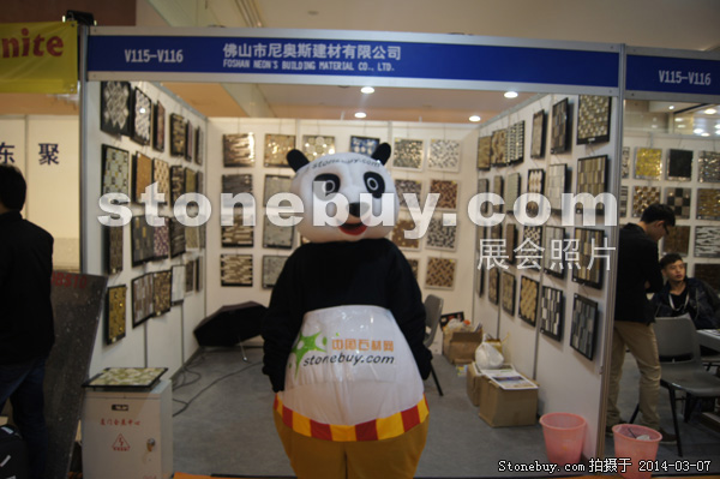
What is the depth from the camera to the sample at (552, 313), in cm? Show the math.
Opposite edges: (553, 287), (551, 338)
True size parallel to the image plane ≈ 36.5 cm
Size in the image = √((553 - 551)² + (338 - 287)²) = 51 px
Focal length ≈ 540 px
Distance from the camera = focal length · true size / size in the image = 540 · 36.5 / 51 = 386.5 cm
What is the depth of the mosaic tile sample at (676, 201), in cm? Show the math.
Opposite edges: (678, 187), (678, 218)
True size parallel to the image plane ≈ 36.2 cm
Size in the image = 218 - 187 = 31 px
Distance from the camera = focal length · true size / size in the image = 540 · 36.2 / 31 = 630.6 cm
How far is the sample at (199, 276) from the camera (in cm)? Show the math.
Opposite edges: (199, 256), (199, 291)
True size parallel to the image plane ≈ 35.4 cm
Size in the image = 291 - 256 = 35 px
Distance from the camera = focal length · true size / size in the image = 540 · 35.4 / 35 = 546.2 cm
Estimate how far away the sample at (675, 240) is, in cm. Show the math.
Opposite edges: (682, 225), (682, 256)
True size parallel to the image plane ≈ 35.0 cm
Size in the image = 256 - 225 = 31 px
Distance from the camera = focal length · true size / size in the image = 540 · 35.0 / 31 = 609.7 cm
